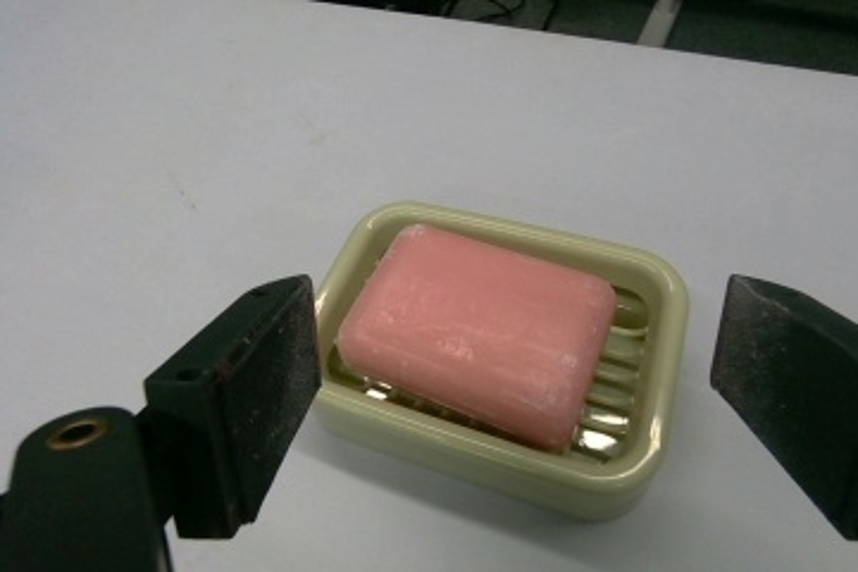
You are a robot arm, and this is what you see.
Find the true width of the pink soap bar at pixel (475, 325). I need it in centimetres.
5.2 cm.

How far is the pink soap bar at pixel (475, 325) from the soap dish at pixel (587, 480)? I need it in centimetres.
5.3 cm.

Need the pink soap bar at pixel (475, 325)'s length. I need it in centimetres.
7.5 cm.

